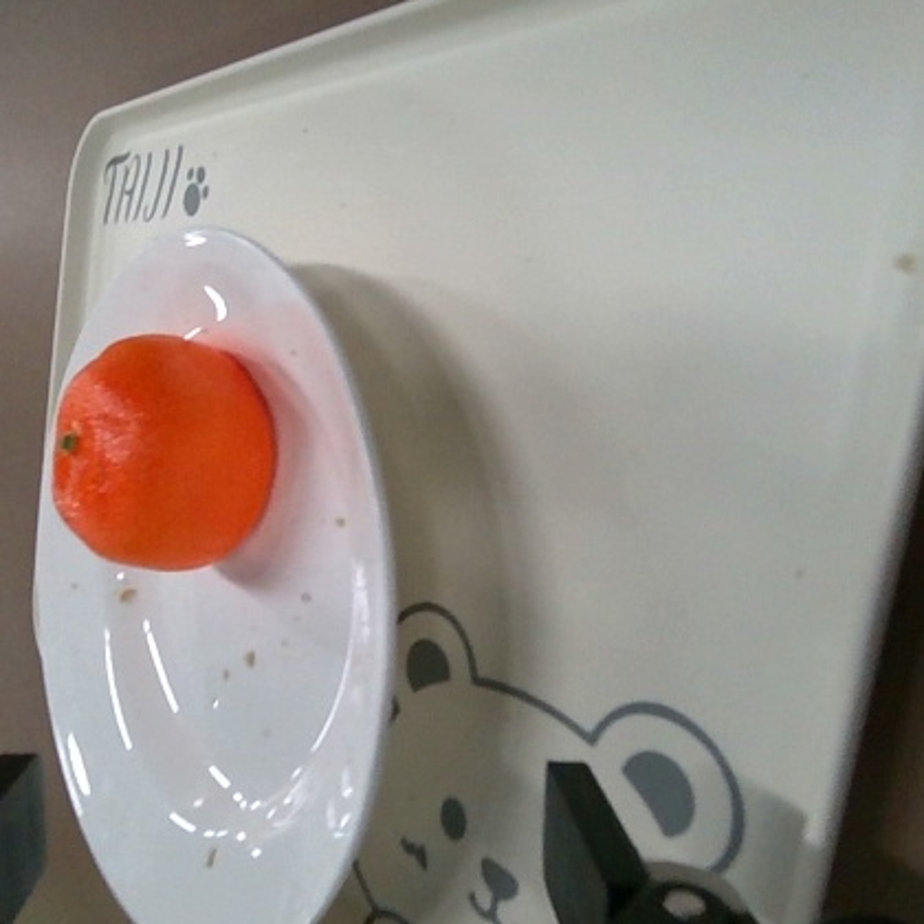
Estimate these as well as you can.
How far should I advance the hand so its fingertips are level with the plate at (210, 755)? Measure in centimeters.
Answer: 14cm
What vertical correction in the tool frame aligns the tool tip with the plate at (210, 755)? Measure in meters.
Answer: down: 0.06m
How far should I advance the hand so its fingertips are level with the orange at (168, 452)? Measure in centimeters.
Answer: 9cm
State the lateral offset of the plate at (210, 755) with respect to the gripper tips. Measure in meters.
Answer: left: 0.04m
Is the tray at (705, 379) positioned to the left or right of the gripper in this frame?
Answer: right
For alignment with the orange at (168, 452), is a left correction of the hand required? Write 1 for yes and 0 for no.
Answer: 1
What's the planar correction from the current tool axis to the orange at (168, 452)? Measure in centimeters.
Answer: left: 4cm / up: 6cm
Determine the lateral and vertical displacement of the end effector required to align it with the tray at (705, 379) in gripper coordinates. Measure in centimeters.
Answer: right: 8cm / up: 8cm
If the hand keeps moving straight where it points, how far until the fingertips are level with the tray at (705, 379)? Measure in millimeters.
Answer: 12mm
